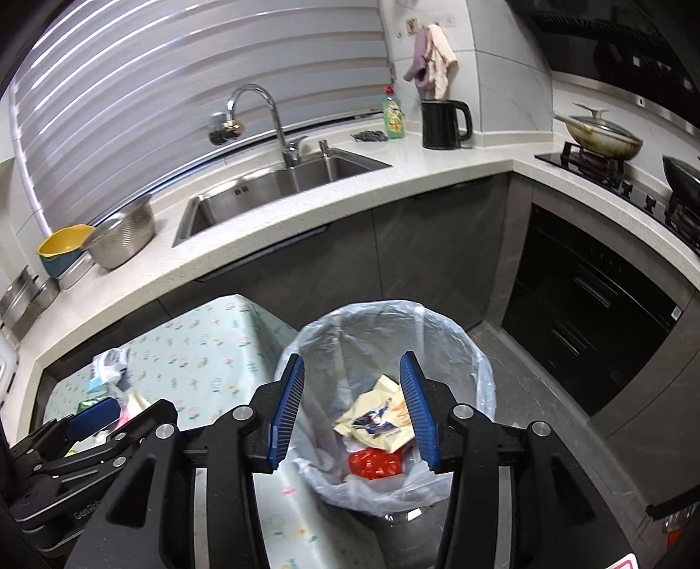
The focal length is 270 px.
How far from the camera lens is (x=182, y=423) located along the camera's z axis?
270 millimetres

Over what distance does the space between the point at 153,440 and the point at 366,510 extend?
0.693ft

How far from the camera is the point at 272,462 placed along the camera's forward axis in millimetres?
63

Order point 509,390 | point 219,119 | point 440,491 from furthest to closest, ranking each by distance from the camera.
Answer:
point 509,390 → point 219,119 → point 440,491

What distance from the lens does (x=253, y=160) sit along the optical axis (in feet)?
2.88

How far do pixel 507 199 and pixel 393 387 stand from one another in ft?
2.37

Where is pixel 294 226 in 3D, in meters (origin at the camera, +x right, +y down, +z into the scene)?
(-0.111, -0.132, 0.508)

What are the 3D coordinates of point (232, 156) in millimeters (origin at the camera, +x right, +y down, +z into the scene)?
(-455, -526, 871)

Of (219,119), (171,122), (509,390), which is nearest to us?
(219,119)

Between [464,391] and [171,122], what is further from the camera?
[171,122]

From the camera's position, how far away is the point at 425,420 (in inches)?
3.07

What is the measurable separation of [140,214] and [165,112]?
48.4 cm

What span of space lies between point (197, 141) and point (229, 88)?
236 mm

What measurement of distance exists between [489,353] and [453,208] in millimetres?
711

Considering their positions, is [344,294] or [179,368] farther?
[344,294]

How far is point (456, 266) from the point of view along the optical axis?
2.715 ft

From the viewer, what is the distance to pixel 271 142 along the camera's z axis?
910mm

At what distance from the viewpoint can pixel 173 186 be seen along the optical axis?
81.0 cm

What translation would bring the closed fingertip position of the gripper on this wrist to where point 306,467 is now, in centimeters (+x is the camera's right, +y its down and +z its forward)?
(-4.5, 13.1, 9.3)

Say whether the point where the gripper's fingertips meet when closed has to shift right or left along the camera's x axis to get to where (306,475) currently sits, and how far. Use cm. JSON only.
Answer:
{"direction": "left", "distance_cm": 4.5}

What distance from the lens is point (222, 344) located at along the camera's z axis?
14.40 inches

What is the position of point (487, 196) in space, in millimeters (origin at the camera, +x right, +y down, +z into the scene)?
(411, -297, 709)

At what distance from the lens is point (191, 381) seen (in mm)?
321

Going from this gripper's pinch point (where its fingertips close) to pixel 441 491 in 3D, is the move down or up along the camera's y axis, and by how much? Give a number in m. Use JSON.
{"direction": "down", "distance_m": 0.140}

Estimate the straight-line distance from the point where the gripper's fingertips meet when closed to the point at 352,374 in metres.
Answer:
0.33

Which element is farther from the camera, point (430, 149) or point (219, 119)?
point (430, 149)

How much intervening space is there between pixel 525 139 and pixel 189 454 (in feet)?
4.05
